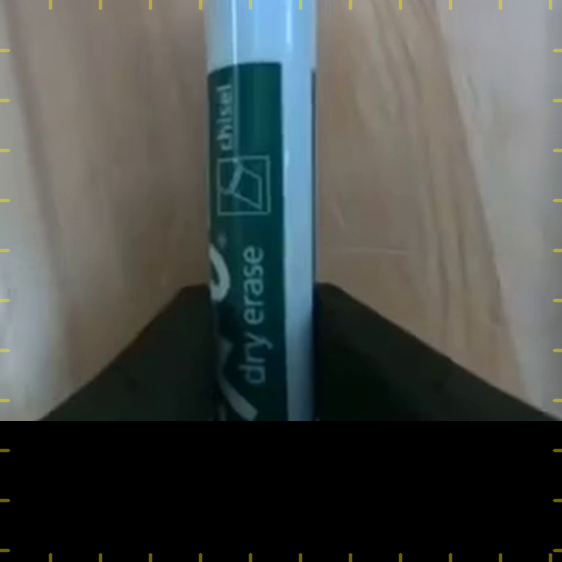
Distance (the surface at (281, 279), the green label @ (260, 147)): 0.7 in
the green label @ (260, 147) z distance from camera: 3.4 in
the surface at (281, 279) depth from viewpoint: 3.4 in
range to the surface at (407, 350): 3.2 in
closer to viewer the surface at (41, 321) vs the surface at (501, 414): The surface at (501, 414)
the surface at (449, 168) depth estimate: 4.1 in
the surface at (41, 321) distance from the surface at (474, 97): 3.0 in
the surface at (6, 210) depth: 3.5 in
